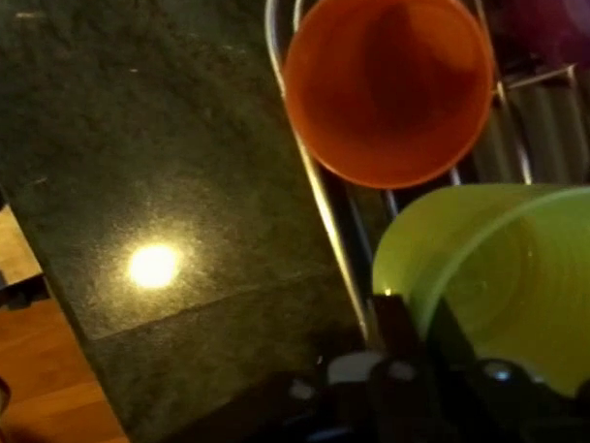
The estimated depth of the spot at (70, 199) from the camera is 45.7 centimetres.
The estimated distance from the spot at (99, 200) to the spot at (535, 287) is 30.6 centimetres.
Behind the spot at (535, 287), at a greater camera distance, sits the spot at (99, 200), by 22.8 centimetres.
The range from the camera to the spot at (46, 356) is 163.0 centimetres.
Measured point to point, the spot at (426, 146) and the spot at (70, 199) are 26.0 centimetres apart.
Measured from the camera, the spot at (426, 146) is 28.8 centimetres away.
The spot at (355, 209) lies at roughly 33.1 centimetres from the camera.
In this image, the depth of the spot at (252, 55) is roughly 40.9 centimetres.
